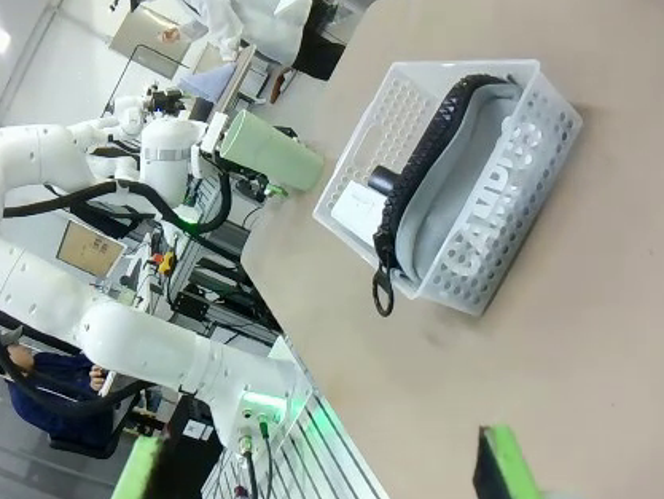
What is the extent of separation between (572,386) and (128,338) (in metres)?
0.701

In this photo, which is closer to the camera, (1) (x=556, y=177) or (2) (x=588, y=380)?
(2) (x=588, y=380)

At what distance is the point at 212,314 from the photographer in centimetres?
248.7

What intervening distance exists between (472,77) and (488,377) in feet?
0.819

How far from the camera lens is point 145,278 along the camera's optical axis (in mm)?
2499

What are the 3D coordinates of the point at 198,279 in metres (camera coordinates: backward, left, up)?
(-2.383, 0.563, -0.127)

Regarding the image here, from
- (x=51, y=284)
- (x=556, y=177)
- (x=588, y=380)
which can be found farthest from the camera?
(x=51, y=284)

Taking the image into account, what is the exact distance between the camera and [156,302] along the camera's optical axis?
2396 mm

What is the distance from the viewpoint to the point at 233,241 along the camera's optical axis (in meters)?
2.454

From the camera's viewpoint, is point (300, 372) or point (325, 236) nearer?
point (325, 236)

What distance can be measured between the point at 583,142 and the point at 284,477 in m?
0.716

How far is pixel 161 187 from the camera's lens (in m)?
1.083

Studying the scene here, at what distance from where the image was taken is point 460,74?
544 millimetres

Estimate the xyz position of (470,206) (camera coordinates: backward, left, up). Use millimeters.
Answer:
(-431, -106, 33)

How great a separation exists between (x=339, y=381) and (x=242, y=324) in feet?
6.426

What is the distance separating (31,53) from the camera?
15.584 ft

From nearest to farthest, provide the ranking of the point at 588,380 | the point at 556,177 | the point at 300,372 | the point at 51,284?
1. the point at 588,380
2. the point at 556,177
3. the point at 51,284
4. the point at 300,372

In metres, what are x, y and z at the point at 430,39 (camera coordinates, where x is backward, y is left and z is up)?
(-0.803, -0.147, 0.308)

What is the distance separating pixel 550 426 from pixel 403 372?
7.63 inches

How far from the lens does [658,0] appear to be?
0.420 m

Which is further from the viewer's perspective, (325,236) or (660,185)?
(325,236)

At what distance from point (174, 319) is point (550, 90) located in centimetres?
223.9

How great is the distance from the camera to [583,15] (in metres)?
0.509
